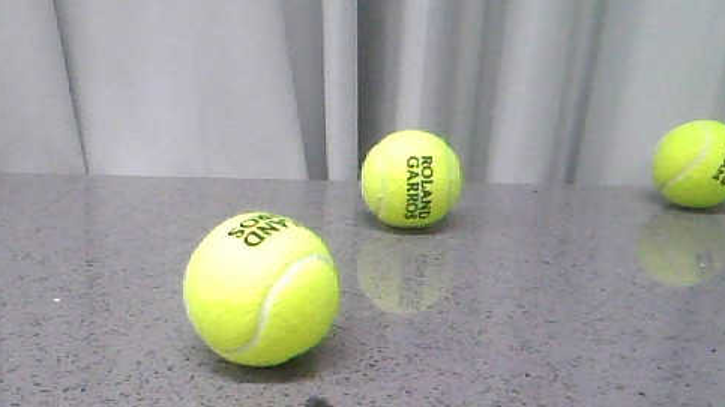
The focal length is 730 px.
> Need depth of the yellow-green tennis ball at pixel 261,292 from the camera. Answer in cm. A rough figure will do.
approx. 30 cm
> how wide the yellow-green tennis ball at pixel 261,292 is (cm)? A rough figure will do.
approx. 7 cm
